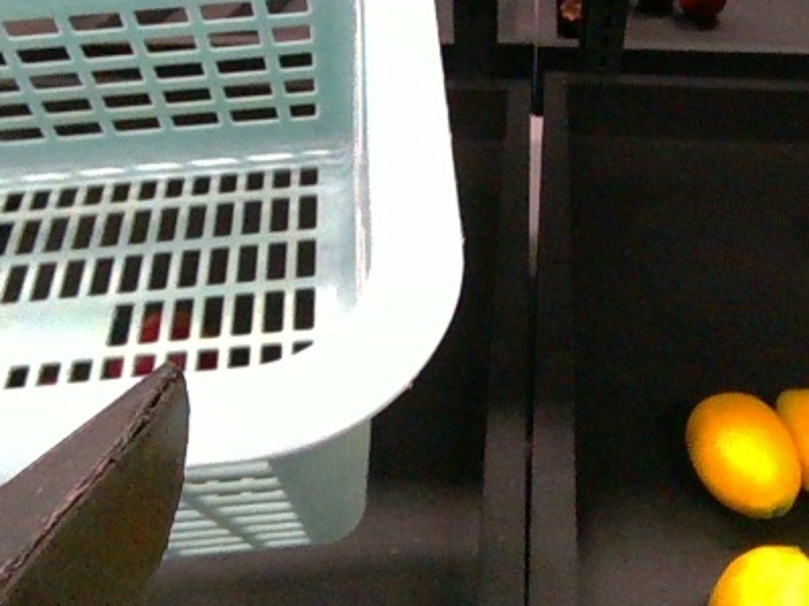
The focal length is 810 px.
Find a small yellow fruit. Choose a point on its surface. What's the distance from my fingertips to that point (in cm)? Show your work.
Where the fingertips would meet: pixel (515, 400), depth ≈ 10.0 cm
Small yellow fruit: pixel (739, 440), depth ≈ 48.8 cm
Ahead = object depth - fingertip depth = 48.8 - 10.0 = 38.8 cm
Right of the fingertips ≈ 16.6 cm
Down from the fingertips ≈ 11.2 cm
Straight-line distance = √(ahead² + right² + down²) = √(38.8² + 16.6² + 11.2²) = 43.7 cm
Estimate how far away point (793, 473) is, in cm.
48.4
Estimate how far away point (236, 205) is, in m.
0.386
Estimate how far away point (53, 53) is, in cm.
35.9
